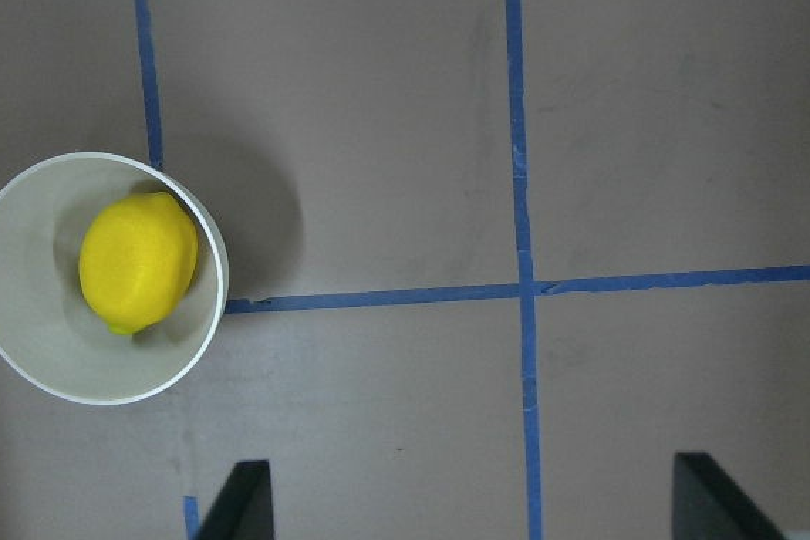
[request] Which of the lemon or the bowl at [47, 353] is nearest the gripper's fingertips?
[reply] lemon
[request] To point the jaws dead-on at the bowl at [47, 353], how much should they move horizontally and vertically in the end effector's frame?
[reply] left by 9.7 inches and down by 1.8 inches
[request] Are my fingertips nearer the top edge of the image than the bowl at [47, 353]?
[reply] no
